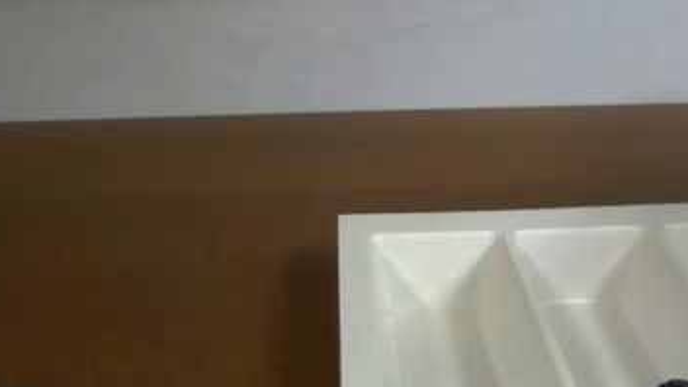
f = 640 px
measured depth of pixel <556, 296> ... 36 centimetres
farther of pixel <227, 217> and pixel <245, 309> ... pixel <227, 217>
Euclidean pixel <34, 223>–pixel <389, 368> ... 28 centimetres
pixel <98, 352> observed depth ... 34 centimetres
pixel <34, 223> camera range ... 46 centimetres
